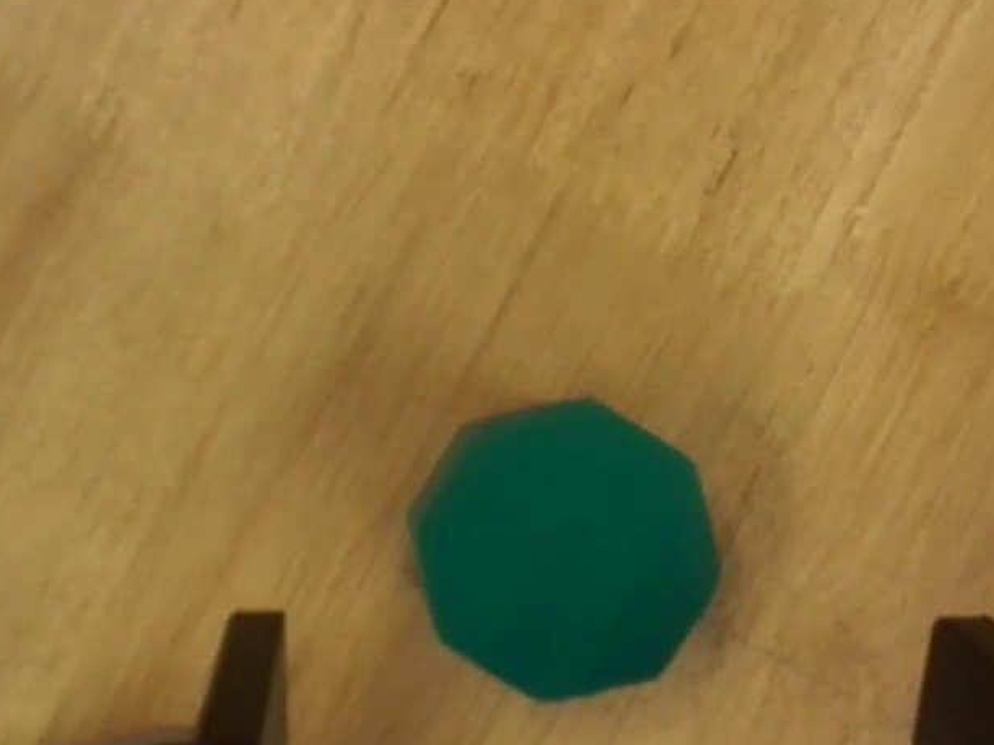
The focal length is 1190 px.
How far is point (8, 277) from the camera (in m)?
0.188
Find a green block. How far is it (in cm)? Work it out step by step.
Position in the image: (558, 514)
Edge pixels: (530, 408), (601, 690)
Apparent size = √((601 - 530)² + (690 - 408)²) = 291 px
Real size ≈ 4.2 cm
Depth = focal length × real size / apparent size = 1190 × 4.2 / 291 = 17.2 cm
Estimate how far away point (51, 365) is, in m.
0.189
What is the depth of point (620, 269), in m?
0.186
